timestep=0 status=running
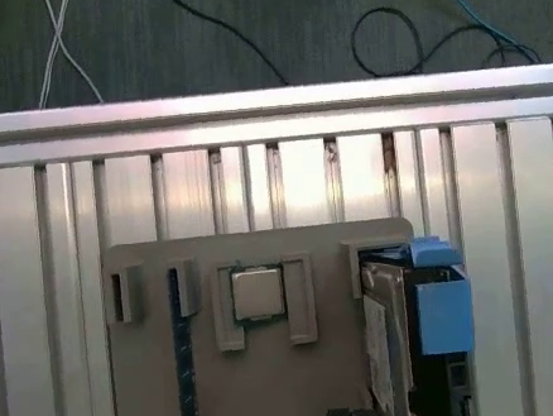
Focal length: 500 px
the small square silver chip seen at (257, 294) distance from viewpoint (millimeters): 323
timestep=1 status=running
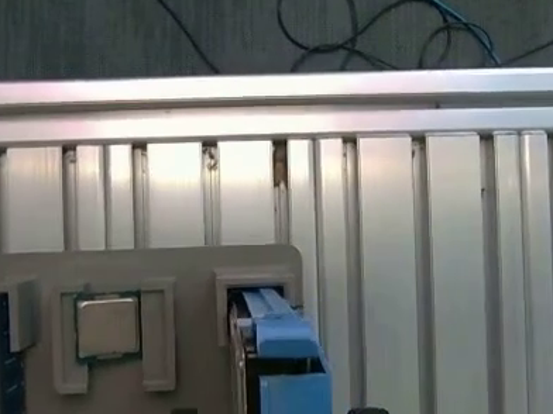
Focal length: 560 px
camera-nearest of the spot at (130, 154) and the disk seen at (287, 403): disk seen at (287, 403)
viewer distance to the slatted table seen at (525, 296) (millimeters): 332
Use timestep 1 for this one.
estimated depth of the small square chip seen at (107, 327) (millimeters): 291
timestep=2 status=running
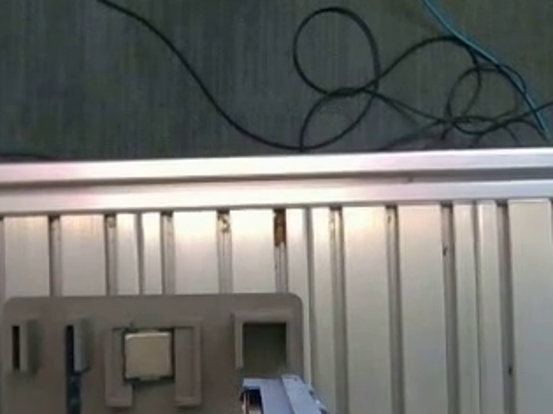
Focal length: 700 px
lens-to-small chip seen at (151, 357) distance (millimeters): 464
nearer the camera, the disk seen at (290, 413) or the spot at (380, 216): disk seen at (290, 413)
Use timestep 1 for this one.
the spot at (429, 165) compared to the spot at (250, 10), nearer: spot at (429, 165)
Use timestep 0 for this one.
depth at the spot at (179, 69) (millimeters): 1232
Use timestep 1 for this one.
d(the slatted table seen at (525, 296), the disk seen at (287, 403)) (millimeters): 225
